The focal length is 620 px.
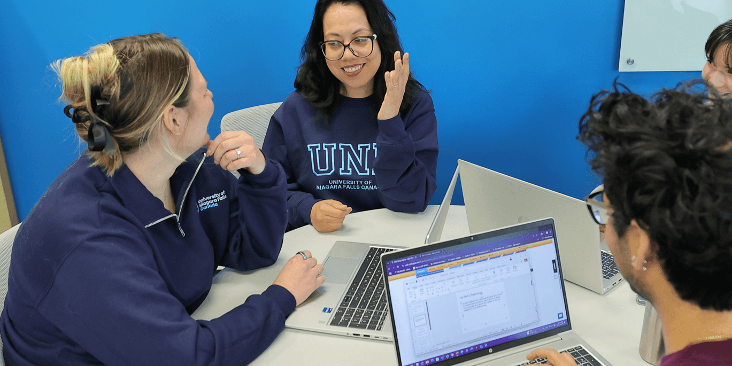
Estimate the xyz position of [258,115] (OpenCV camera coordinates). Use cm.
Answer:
(-41, -26, 246)

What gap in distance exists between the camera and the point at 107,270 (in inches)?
46.0

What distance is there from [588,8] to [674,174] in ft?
6.46

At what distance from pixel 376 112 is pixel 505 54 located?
2.65 feet

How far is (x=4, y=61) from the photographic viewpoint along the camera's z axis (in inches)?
106

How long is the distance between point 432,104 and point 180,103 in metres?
1.06

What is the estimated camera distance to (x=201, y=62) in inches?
106

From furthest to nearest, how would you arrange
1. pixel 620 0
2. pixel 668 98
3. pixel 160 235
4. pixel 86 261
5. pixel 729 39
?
1. pixel 620 0
2. pixel 729 39
3. pixel 160 235
4. pixel 86 261
5. pixel 668 98

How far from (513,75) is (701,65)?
0.80 metres

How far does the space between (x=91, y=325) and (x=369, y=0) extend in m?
1.31

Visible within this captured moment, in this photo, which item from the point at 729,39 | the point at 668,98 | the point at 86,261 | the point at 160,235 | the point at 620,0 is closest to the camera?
the point at 668,98

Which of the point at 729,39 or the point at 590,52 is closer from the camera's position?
the point at 729,39

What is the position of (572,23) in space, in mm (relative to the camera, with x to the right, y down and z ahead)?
(865, -668, 2532)

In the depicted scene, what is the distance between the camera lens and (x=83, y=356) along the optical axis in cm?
131

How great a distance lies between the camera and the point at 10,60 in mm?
2700

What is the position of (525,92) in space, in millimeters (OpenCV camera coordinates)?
(696, -394, 2666)

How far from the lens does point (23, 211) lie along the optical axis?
117 inches

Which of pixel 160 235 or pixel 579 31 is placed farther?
pixel 579 31

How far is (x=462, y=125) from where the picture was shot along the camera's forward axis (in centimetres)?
274

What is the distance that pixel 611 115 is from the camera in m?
0.86

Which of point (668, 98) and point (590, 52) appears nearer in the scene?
point (668, 98)

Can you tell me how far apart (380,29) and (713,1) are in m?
1.45

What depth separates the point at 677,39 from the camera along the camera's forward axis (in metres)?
2.51
